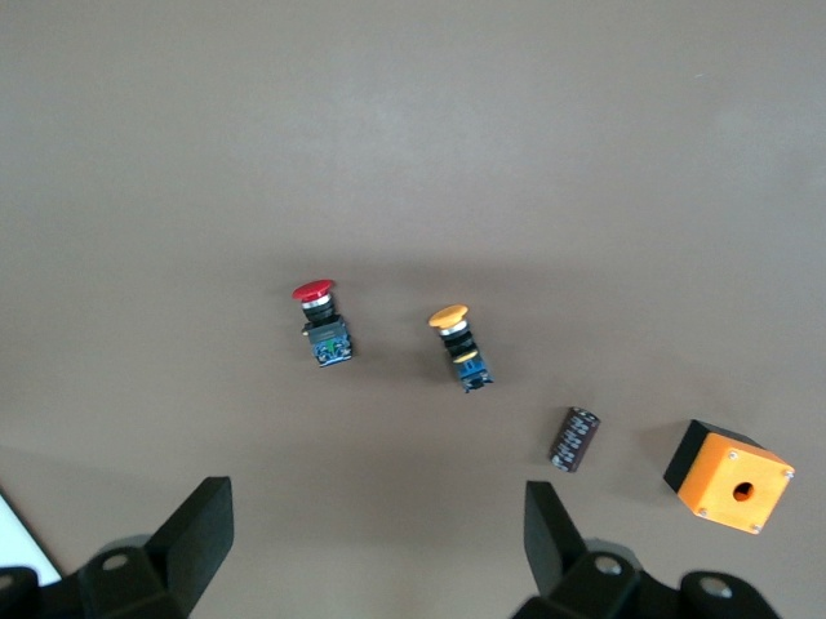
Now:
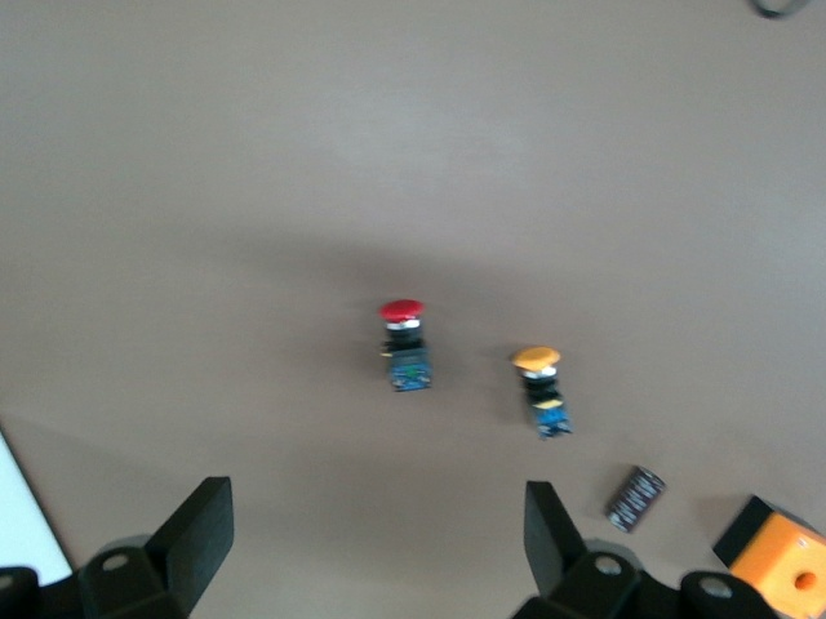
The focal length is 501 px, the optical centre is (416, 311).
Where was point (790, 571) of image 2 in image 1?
[729, 485]
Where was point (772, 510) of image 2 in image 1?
[709, 430]
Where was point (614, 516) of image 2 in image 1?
[556, 458]
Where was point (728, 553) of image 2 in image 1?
[676, 479]
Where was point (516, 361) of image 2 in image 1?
[431, 322]
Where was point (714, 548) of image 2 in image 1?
[664, 477]
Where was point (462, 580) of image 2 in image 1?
[426, 541]
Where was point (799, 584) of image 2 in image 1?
[740, 496]
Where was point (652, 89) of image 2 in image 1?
[510, 43]
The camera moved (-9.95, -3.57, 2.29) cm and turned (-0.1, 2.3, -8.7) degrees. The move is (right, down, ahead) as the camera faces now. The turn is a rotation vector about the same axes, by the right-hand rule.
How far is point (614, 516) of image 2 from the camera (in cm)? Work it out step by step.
Match in image 1: (556, 458)
Lens distortion: small
Corrected for the turn = (556, 458) rotated by (0.1, -2.3, 8.7) degrees = (511, 473)
Shift in x = 511 - 614 = -103 px
Pixels from centre = 511 - 416 = 95 px
Depth = (focal length * move right - pixels from centre * move ahead) / shift = (501 * (-9.95) - 95 * 2.29) / (-103) = (-4984.95 - 217.55) / (-103) = -5202.5 / (-103) = 50.5 cm
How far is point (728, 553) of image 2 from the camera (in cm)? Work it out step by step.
Match in image 1: (676, 479)
Lens distortion: small
Corrected for the turn = (676, 479) rotated by (0.1, -2.3, 8.7) degrees = (623, 510)
Shift in x = 623 - 728 = -105 px
Pixels from centre = 623 - 416 = 207 px
Depth = (focal length * move right - pixels from centre * move ahead) / shift = (501 * (-9.95) - 207 * 2.29) / (-105) = (-4984.95 - 474.03) / (-105) = -5458.98 / (-105) = 52.0 cm
